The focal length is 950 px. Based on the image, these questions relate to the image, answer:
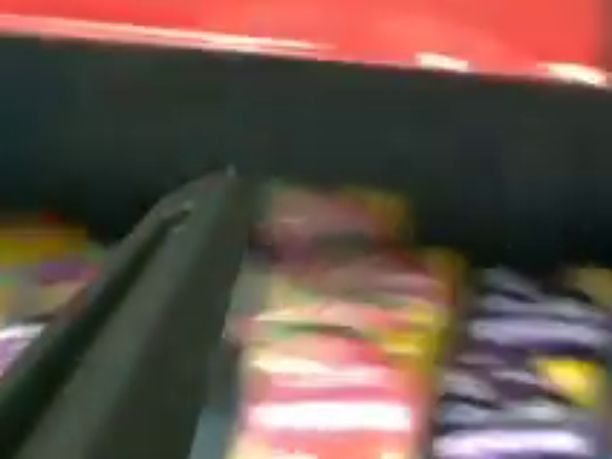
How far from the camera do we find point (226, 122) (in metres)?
0.733

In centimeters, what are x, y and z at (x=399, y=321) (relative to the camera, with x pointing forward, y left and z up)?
(66.8, -6.8, -6.6)

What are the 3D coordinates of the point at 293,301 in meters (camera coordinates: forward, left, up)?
(0.698, 0.006, -0.053)

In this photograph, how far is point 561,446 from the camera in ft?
1.947

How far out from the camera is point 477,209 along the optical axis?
2.426 ft

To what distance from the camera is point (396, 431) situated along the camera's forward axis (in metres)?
0.606

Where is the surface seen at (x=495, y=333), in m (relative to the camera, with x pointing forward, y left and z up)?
(0.672, -0.138, -0.077)

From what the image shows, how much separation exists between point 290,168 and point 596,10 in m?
0.491

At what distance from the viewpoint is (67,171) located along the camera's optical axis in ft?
2.629

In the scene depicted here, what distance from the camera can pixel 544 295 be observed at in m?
0.686

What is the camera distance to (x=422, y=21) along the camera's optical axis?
287 mm

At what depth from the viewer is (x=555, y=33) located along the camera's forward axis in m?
0.277

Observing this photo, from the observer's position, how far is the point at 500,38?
28.2 cm

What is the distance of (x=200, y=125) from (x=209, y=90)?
33 mm

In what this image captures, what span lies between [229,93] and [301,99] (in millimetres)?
52
